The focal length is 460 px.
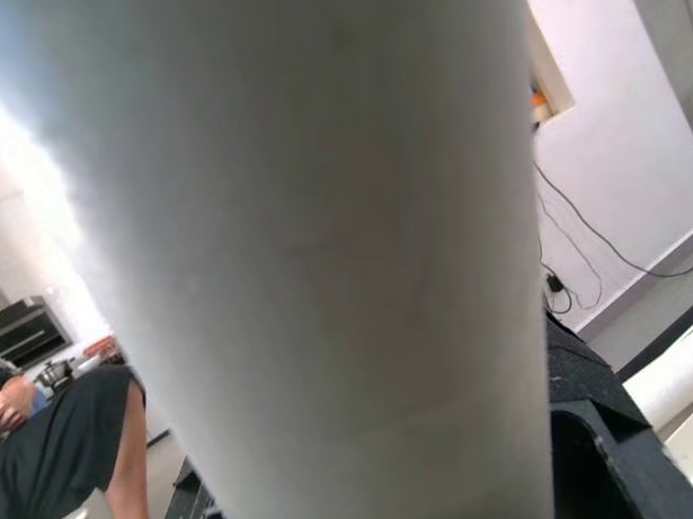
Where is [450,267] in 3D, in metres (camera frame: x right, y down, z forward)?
(0.013, 0.001, 0.056)

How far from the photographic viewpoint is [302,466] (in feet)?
0.20

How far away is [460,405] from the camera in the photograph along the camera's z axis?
0.06 m

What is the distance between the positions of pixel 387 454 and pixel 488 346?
2.0cm

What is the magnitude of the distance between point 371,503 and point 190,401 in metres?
0.03

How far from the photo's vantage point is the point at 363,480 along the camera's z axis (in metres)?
0.06

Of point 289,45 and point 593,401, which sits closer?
point 289,45

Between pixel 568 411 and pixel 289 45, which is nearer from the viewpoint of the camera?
pixel 289 45

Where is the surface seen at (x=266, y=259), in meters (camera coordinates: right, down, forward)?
(-0.009, 0.000, 0.053)

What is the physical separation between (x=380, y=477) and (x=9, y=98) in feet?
0.21

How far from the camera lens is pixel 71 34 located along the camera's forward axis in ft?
0.16

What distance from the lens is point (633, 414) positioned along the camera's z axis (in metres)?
0.07

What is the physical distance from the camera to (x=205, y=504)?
6.6cm

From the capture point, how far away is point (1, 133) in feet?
0.17

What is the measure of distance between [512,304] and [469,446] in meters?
0.02

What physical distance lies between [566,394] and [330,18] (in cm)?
6.3

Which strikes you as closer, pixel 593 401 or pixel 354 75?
pixel 354 75

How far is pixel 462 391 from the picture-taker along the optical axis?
61 mm

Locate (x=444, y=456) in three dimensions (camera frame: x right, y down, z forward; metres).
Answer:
(0.014, 0.027, 0.063)

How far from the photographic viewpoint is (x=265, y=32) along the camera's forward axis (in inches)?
1.84
